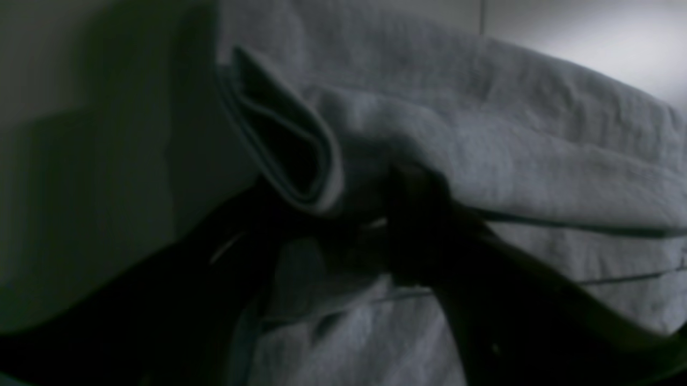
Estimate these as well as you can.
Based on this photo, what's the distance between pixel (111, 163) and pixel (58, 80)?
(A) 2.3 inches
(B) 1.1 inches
B
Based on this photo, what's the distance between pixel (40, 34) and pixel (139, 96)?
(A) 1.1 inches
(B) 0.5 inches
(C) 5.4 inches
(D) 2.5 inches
A
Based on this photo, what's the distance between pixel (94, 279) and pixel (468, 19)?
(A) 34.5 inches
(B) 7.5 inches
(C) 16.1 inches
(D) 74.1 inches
B
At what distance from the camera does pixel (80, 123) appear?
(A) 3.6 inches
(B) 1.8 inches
A
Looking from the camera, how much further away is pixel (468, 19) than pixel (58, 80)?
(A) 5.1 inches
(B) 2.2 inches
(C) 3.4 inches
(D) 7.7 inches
B
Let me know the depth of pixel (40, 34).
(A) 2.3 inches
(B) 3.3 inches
B
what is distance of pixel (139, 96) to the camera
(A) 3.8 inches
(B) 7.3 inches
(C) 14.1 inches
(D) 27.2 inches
A
